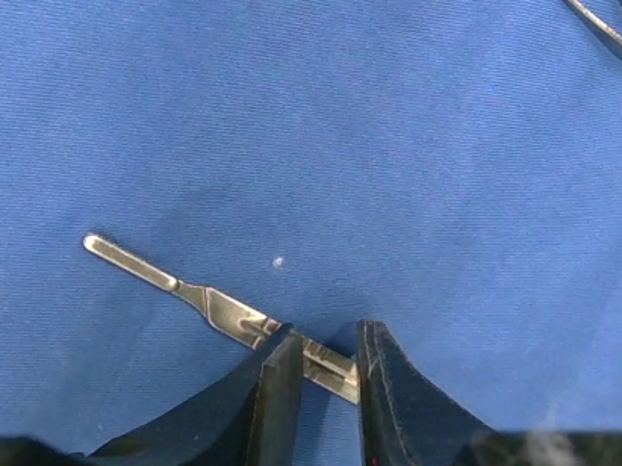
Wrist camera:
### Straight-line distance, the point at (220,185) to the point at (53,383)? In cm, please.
6.1 cm

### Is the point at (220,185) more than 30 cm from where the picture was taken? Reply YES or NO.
NO

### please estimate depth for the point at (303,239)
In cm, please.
14.5 cm

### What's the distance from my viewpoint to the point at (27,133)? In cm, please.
13.3 cm

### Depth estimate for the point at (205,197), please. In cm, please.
14.1 cm

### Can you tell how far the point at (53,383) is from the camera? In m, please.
0.142 m

